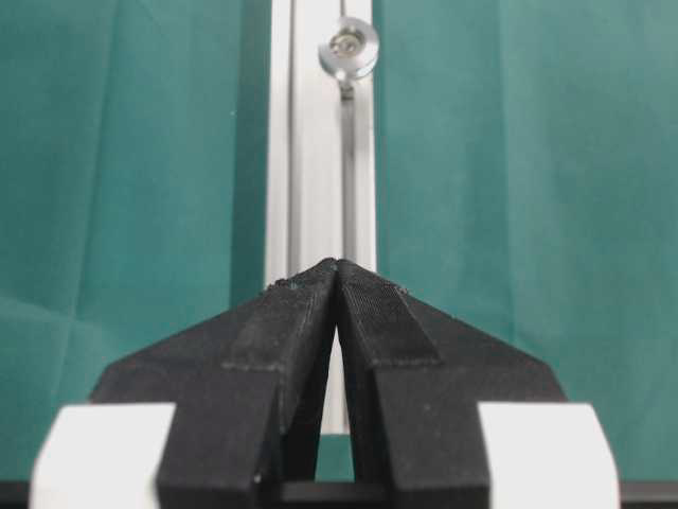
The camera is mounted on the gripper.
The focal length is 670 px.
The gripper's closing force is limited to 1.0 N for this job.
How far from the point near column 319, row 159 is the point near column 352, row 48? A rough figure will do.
around 6 cm
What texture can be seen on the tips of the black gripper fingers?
fine ridges
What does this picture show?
A black two-fingered gripper points toward a long silver metal bar with a round metal piece on it, lying on a green surface.
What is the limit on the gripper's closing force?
1.0 N
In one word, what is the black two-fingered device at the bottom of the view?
gripper
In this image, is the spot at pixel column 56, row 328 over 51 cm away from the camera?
no
